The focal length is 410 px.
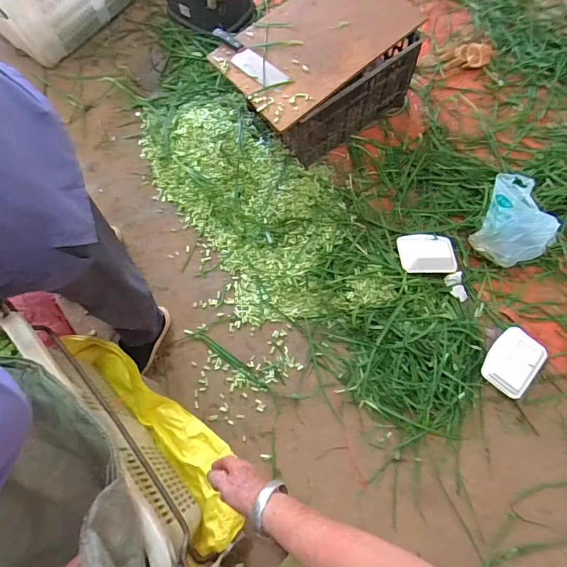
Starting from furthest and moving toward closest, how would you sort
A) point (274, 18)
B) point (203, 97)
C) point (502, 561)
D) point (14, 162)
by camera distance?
point (203, 97) > point (274, 18) > point (502, 561) > point (14, 162)

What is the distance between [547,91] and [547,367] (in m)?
0.894

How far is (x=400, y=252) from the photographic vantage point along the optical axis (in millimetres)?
1196

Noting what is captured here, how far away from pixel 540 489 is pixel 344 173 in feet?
3.336

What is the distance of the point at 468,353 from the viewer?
1120 mm

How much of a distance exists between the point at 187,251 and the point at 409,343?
2.346ft

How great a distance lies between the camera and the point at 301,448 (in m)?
1.099

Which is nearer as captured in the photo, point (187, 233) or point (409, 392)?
point (409, 392)

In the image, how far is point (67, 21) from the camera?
1397 mm

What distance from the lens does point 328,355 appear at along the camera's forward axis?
1.172 meters

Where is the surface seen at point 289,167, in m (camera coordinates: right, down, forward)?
(0.018, -0.351, 1.250)

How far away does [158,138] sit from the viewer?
1364 millimetres

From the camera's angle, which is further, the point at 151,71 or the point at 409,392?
the point at 151,71

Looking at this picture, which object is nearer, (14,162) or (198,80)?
(14,162)

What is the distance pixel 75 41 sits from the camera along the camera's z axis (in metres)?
1.474

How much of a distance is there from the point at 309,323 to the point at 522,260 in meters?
0.617

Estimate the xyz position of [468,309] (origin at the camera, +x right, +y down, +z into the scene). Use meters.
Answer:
(0.527, 0.075, 1.179)

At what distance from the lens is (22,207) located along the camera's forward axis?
46.6cm

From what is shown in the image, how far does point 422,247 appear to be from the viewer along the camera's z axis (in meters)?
1.182

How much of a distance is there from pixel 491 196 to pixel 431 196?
172mm

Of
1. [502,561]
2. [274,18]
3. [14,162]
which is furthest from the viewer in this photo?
[274,18]

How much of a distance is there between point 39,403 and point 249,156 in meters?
0.960

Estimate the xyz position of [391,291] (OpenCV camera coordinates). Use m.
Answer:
(0.307, 0.021, 1.169)
